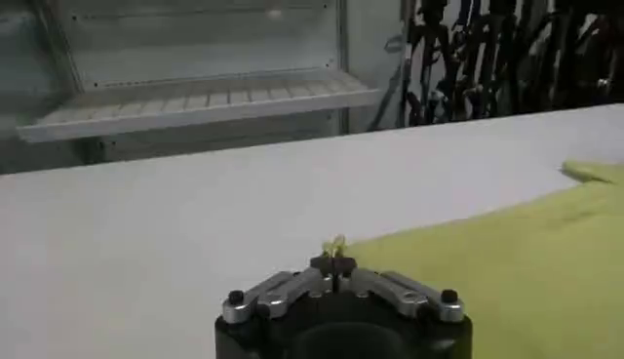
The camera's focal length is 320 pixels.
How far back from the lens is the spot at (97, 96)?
around 98.6 cm
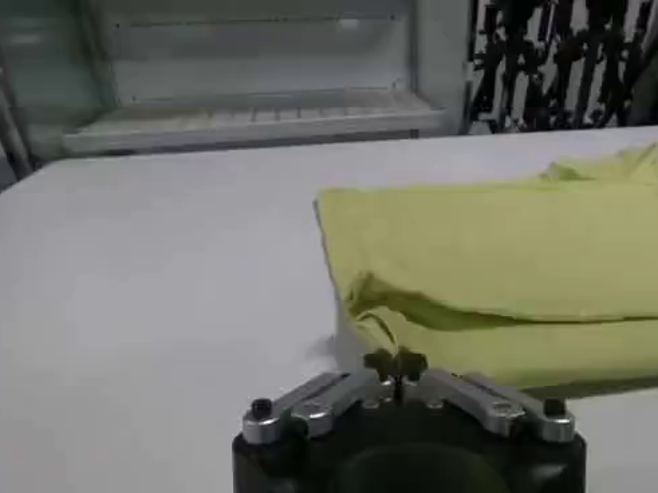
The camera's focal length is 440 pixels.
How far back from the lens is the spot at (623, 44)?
around 132.8 cm
